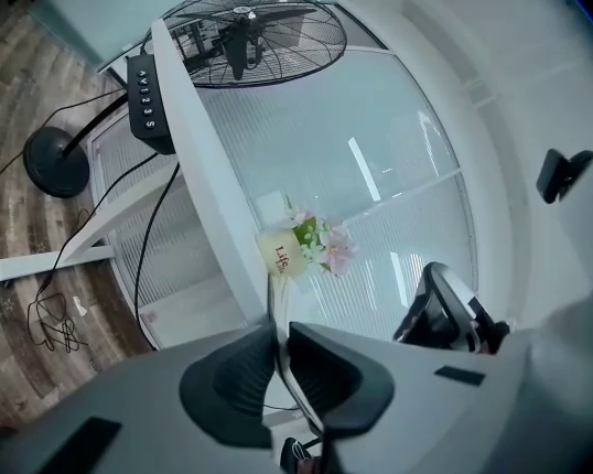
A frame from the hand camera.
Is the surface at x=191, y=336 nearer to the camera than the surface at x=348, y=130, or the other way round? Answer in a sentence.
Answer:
The surface at x=191, y=336 is nearer.
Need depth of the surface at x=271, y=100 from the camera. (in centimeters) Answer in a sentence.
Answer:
That's 71.9 centimeters.
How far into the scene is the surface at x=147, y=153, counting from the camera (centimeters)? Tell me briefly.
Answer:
About 57.8 centimeters.
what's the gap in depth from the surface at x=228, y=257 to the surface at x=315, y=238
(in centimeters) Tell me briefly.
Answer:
Roughly 16.8 centimeters.
